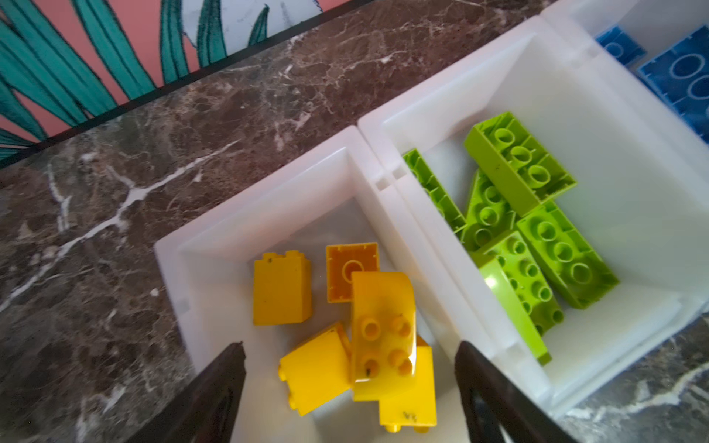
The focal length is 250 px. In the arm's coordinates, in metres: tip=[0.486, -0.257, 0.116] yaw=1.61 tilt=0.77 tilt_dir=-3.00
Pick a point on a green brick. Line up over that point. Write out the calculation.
Green brick: at (582, 279)
Spot straight below the gripper: (350, 344)
Gap right in the picture ≈ 0.154 m
Gap up in the picture ≈ 0.029 m
Picture right, in the arm's axes = (cos(yaw), sin(yaw)) = (cos(1.61), sin(1.61)) = (-0.039, 0.999)
Picture up, in the arm's axes = (-sin(yaw), cos(yaw)) = (-0.999, -0.039)
Move = gap right × picture right + gap up × picture up = 0.154 × (-0.039, 0.999) + 0.029 × (-0.999, -0.039) = (-0.035, 0.153) m
New position = tip + move = (0.486, -0.257) + (-0.035, 0.153) = (0.451, -0.104) m
Distance to move = √((-0.035)² + 0.153²) = 0.157 m
Lined up before moving (within 0.02 m)? 0.157 ≥ 0.02, so no
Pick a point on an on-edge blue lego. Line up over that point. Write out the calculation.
On-edge blue lego: at (621, 47)
Spot straight below the gripper: (350, 344)
Gap right in the picture ≈ 0.211 m
Gap up in the picture ≈ 0.191 m
Picture right, in the arm's axes = (cos(yaw), sin(yaw)) = (cos(1.61), sin(1.61)) = (-0.039, 0.999)
Picture up, in the arm's axes = (-sin(yaw), cos(yaw)) = (-0.999, -0.039)
Move = gap right × picture right + gap up × picture up = 0.211 × (-0.039, 0.999) + 0.191 × (-0.999, -0.039) = (-0.199, 0.203) m
New position = tip + move = (0.486, -0.257) + (-0.199, 0.203) = (0.287, -0.054) m
Distance to move = √((-0.199)² + 0.203²) = 0.284 m
Lined up before moving (within 0.02 m)? 0.284 ≥ 0.02, so no
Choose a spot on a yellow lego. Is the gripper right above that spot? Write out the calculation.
Yellow lego: at (281, 272)
Spot straight below the gripper: (350, 344)
Gap right in the picture ≈ -0.047 m
Gap up in the picture ≈ 0.034 m
Picture right, in the arm's axes = (cos(yaw), sin(yaw)) = (cos(1.61), sin(1.61)) = (-0.039, 0.999)
Picture up, in the arm's axes = (-sin(yaw), cos(yaw)) = (-0.999, -0.039)
Move = gap right × picture right + gap up × picture up = -0.047 × (-0.039, 0.999) + 0.034 × (-0.999, -0.039) = (-0.032, -0.048) m
New position = tip + move = (0.486, -0.257) + (-0.032, -0.048) = (0.454, -0.305) m
Distance to move = √((-0.032)² + (-0.048)²) = 0.058 m
Lined up (within 0.02 m)? 0.058 ≥ 0.02, so no
